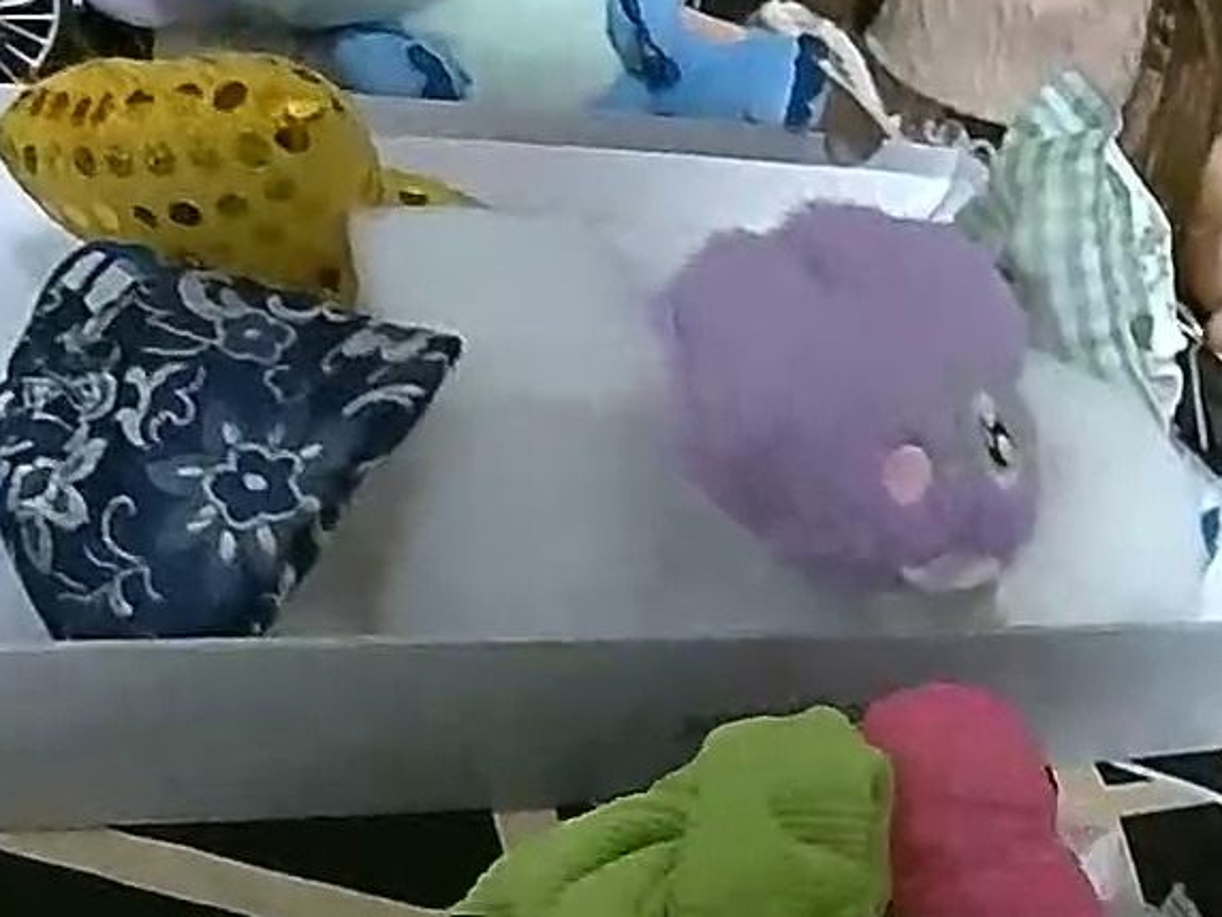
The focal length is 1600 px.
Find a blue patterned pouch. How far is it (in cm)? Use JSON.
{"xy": [189, 445], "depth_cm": 21.8}
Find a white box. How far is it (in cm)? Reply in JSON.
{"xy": [359, 702], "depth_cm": 21.8}
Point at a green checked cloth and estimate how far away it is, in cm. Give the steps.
Location: (1075, 221)
Edge pixels: (1010, 126), (1185, 380)
Size in pixels = √((1185 − 1010)² + (380 − 126)²) = 308 px
True size ≈ 6.7 cm
Depth = focal length × true size ÷ size in pixels = 1600 × 6.7 ÷ 308 = 34.8 cm
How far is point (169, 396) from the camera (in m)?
0.222
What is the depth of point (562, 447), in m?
0.247
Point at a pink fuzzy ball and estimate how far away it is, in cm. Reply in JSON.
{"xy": [979, 851], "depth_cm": 17.4}
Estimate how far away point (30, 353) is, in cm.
25.0
